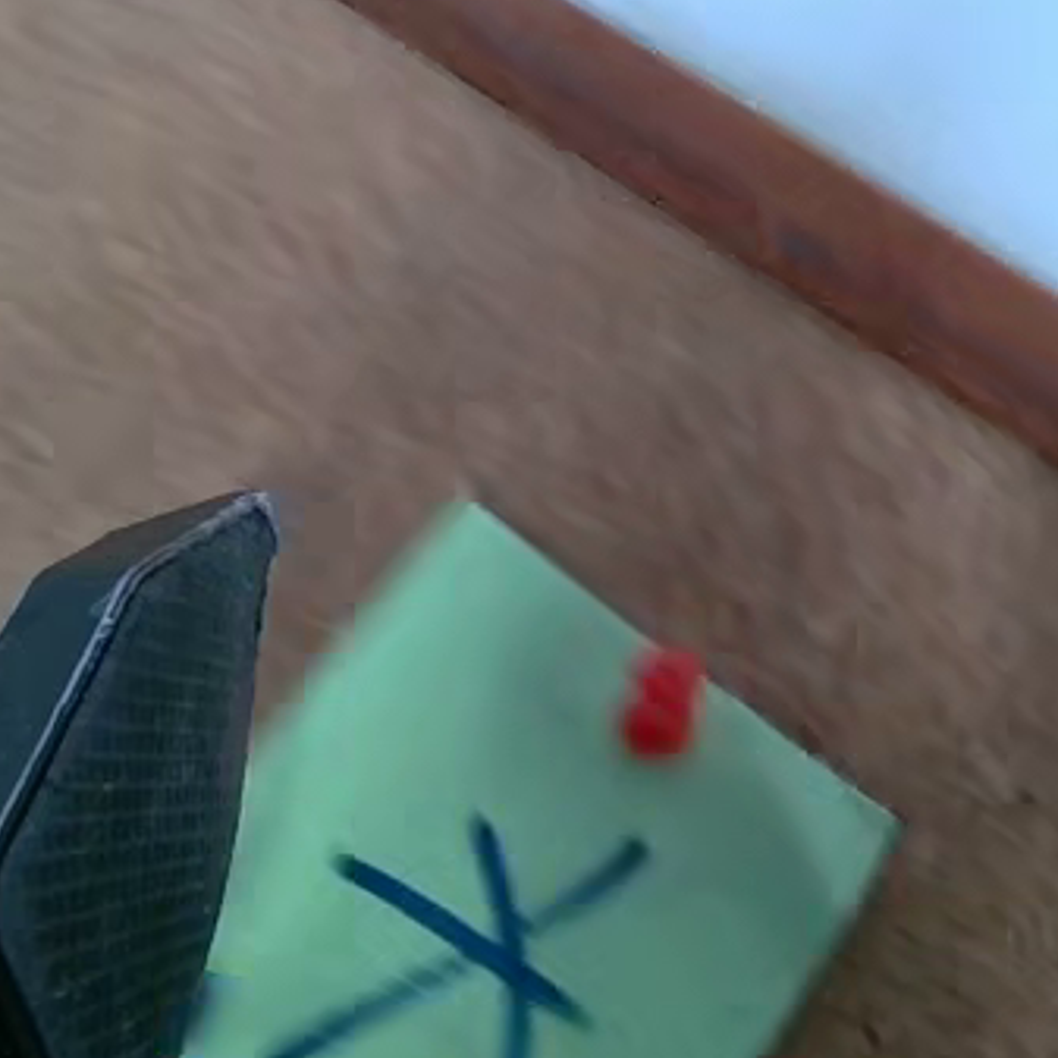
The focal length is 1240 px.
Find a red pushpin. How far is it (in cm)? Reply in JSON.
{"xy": [657, 695], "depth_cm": 12.2}
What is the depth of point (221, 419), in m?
0.14
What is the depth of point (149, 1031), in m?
0.07
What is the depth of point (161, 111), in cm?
15.3
